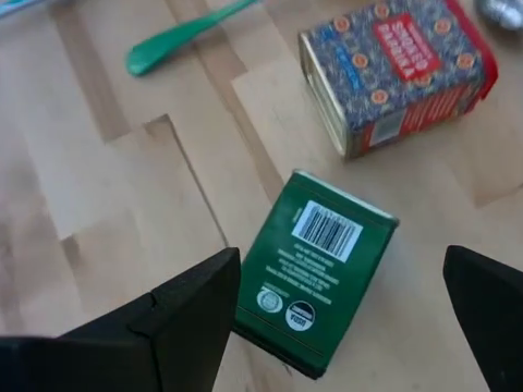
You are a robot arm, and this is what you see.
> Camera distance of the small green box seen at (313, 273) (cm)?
16.8 cm
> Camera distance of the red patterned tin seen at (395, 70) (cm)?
17.4 cm
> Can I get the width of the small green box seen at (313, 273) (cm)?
5.9 cm
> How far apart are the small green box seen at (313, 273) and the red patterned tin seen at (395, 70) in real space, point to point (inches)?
4.2 in
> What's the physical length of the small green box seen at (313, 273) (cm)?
8.3 cm
